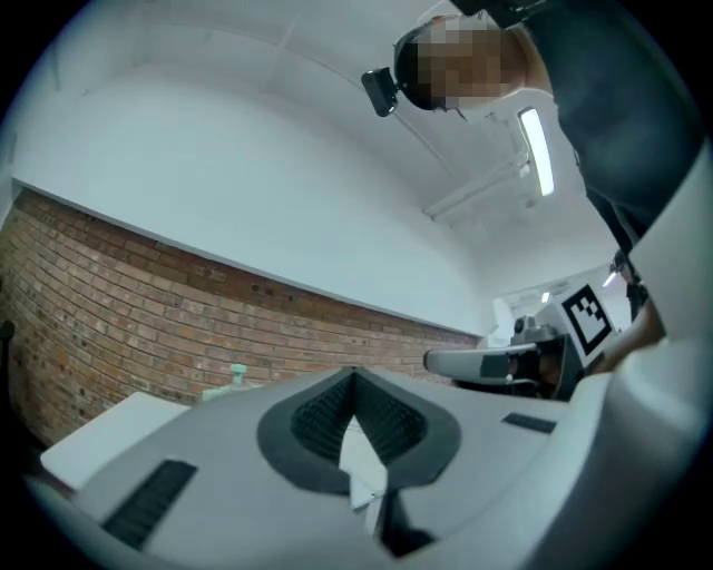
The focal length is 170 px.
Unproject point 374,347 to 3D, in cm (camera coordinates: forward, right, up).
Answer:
(115.6, 14.6, -44.5)

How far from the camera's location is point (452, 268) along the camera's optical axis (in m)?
2.007

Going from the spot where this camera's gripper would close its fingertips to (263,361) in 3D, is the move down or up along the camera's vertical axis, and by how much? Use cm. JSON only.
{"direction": "down", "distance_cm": 32.1}

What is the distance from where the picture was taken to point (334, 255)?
0.953 meters

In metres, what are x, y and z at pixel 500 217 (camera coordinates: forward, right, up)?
(2.016, 2.264, 1.060)

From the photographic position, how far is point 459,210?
6.232 feet

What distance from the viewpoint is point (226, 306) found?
2.272 feet

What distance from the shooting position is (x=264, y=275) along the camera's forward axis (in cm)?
75.2

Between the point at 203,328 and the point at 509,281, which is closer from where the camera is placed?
the point at 203,328

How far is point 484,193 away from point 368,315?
1952 millimetres

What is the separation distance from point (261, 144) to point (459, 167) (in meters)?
2.071

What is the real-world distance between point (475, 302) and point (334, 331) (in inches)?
96.50

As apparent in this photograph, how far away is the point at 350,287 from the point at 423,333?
1.017 m

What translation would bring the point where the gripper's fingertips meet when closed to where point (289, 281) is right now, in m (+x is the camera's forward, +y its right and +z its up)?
(0.694, -0.333, 0.077)

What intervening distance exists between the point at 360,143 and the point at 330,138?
1.367ft

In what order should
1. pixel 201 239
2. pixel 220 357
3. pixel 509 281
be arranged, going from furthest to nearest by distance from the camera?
1. pixel 509 281
2. pixel 220 357
3. pixel 201 239

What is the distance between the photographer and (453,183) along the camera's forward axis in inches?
69.18

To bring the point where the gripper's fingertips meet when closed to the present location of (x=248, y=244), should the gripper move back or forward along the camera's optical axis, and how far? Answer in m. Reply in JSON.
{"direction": "forward", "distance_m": 0.572}

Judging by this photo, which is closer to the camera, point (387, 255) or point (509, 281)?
point (387, 255)

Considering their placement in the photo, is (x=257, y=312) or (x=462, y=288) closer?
(x=257, y=312)

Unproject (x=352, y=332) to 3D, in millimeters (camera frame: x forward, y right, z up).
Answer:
(1078, -13, -305)

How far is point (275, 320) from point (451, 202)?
228.5 centimetres

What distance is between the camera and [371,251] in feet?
3.757

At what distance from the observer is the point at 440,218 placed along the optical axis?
6.449ft

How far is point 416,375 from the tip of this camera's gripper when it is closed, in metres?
1.557

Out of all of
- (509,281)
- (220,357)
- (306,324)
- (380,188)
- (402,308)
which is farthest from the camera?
(509,281)

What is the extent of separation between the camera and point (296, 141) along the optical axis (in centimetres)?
95.3
